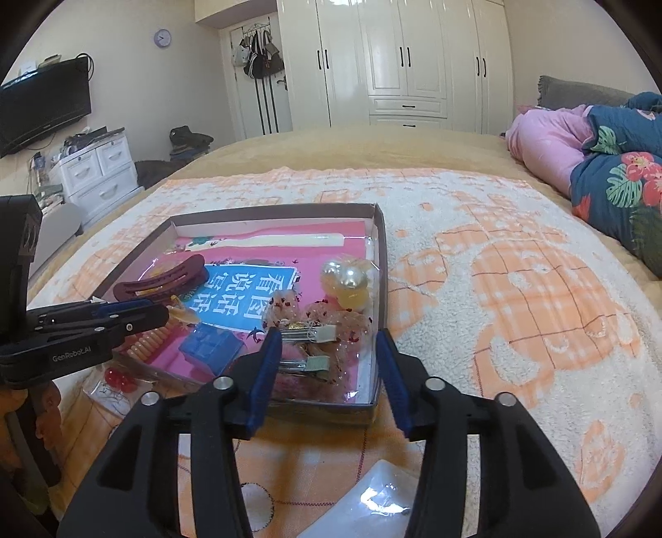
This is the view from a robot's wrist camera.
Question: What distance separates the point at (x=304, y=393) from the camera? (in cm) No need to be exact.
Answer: 12 cm

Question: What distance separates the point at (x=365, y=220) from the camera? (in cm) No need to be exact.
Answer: 28 cm

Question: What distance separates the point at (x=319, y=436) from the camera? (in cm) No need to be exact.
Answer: 12 cm

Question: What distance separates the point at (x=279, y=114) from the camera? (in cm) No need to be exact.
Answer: 264 cm

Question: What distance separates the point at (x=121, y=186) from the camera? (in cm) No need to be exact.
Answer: 111 cm

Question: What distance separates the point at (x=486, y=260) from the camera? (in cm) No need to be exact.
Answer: 23 cm

